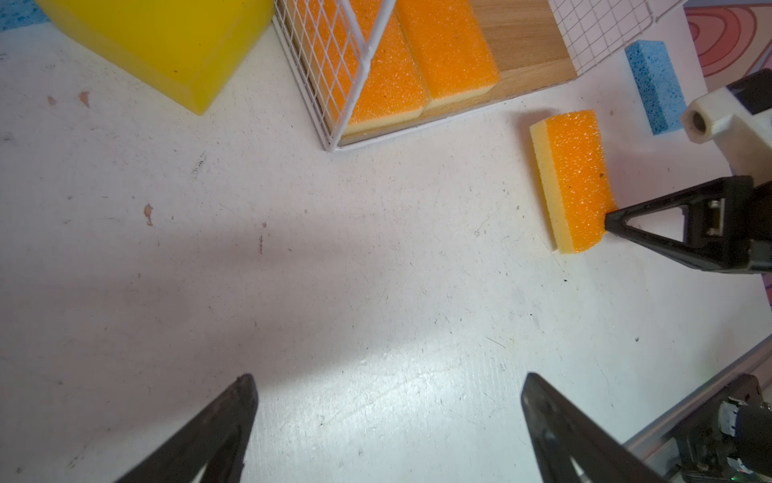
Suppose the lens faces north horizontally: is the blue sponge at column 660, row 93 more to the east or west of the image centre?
east
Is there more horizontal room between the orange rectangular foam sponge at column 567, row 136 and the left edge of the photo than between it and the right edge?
yes
